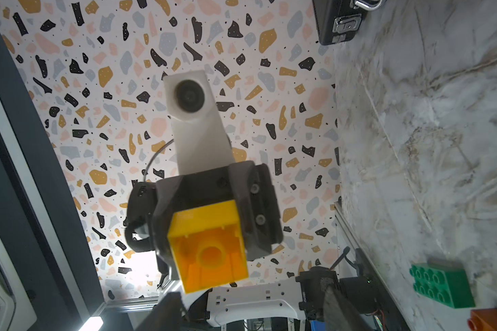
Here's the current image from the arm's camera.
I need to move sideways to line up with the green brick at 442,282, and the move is 187 mm to the right.
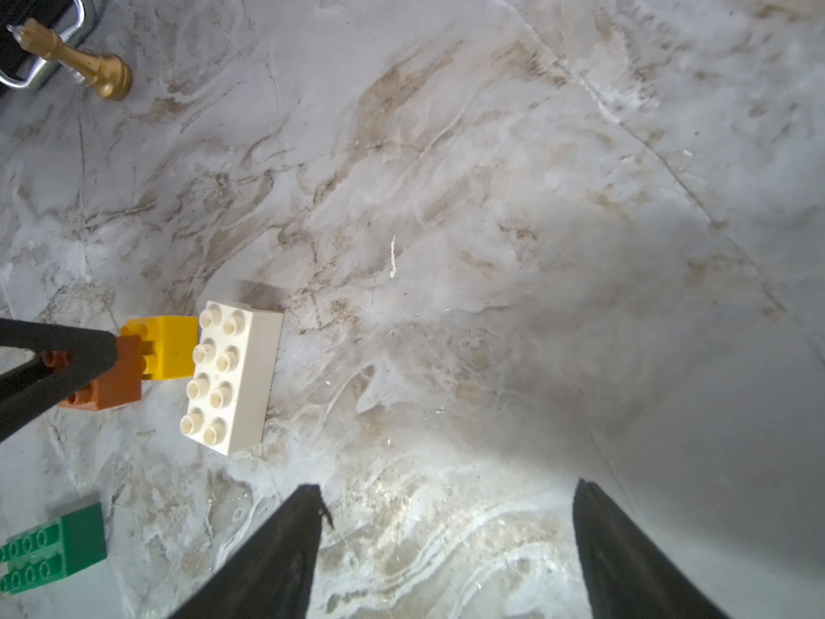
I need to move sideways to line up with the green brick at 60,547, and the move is 226 mm to the left.
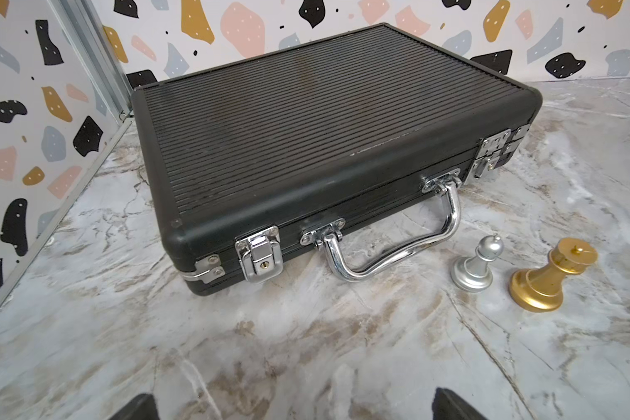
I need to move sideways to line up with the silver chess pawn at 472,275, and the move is 119 mm to the right.
